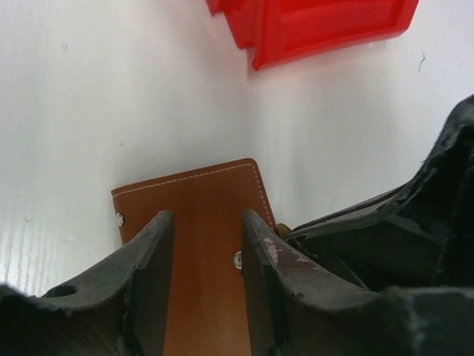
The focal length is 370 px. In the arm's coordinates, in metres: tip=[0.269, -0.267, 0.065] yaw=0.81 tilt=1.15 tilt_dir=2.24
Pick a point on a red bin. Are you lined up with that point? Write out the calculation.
Red bin: at (302, 12)
Spot straight below the gripper: (182, 229)
Error right in the picture ≈ 0.055 m
Error up in the picture ≈ 0.113 m
Picture right, in the arm's axes = (cos(yaw), sin(yaw)) = (cos(0.81), sin(0.81)) = (0.689, 0.724)
Picture up, in the arm's axes = (-sin(yaw), cos(yaw)) = (-0.724, 0.689)
Move = error right · picture right + error up · picture up = 0.055 · (0.689, 0.724) + 0.113 · (-0.724, 0.689) = (-0.044, 0.118) m
Goal = tip + move = (0.269, -0.267) + (-0.044, 0.118) = (0.225, -0.149) m
Distance to move = √((-0.044)² + 0.118²) = 0.126 m
Lined up (within 0.02 m)? 0.126 ≥ 0.02, so no
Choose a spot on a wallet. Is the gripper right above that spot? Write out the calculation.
Wallet: at (207, 194)
Spot straight below the gripper: (182, 229)
Error right in the picture ≈ 0.013 m
Error up in the picture ≈ 0.019 m
Picture right, in the arm's axes = (cos(yaw), sin(yaw)) = (cos(0.81), sin(0.81)) = (0.689, 0.724)
Picture up, in the arm's axes = (-sin(yaw), cos(yaw)) = (-0.724, 0.689)
Move = error right · picture right + error up · picture up = 0.013 · (0.689, 0.724) + 0.019 · (-0.724, 0.689) = (-0.005, 0.023) m
Goal = tip + move = (0.269, -0.267) + (-0.005, 0.023) = (0.264, -0.244) m
Distance to move = √((-0.005)² + 0.023²) = 0.024 m
Lined up (within 0.02 m)? 0.024 ≥ 0.02, so no
